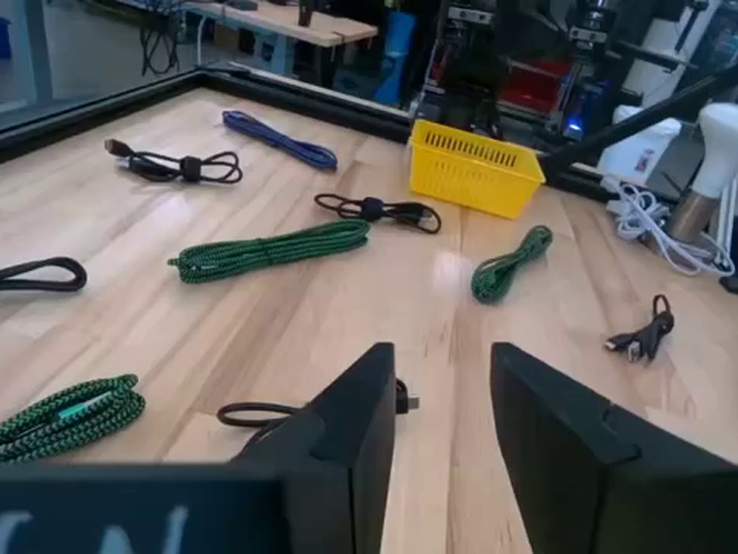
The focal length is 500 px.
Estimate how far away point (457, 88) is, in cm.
67.5
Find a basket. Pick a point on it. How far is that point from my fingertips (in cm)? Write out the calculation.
Where the fingertips would meet: pixel (447, 368), depth ~ 11.0 cm
Basket: pixel (477, 171), depth ~ 54.1 cm
Ahead = object depth - fingertip depth = 54.1 - 11.0 = 43.1 cm
Right of the fingertips ~ 7.3 cm
Down from the fingertips ~ -13.8 cm
Distance = sqrt(ahead**2 + right**2 + down**2) = sqrt(43.1**2 + 7.3**2 + (-13.8)**2) = 45.8 cm
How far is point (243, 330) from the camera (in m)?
0.311
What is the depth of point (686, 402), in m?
0.366
